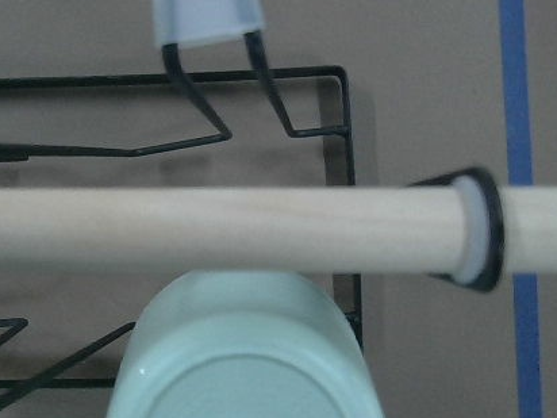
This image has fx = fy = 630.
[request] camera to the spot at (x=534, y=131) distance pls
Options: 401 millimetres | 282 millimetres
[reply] 282 millimetres
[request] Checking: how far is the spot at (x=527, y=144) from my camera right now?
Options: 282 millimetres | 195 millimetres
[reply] 282 millimetres
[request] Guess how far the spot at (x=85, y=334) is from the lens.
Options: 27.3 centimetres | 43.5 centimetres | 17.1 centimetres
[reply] 27.3 centimetres
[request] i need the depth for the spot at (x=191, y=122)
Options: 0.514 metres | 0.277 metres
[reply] 0.277 metres
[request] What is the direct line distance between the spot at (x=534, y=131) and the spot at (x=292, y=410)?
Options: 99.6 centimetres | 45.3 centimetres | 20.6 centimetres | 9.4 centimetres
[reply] 20.6 centimetres
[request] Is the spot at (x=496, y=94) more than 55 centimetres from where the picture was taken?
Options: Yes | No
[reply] No
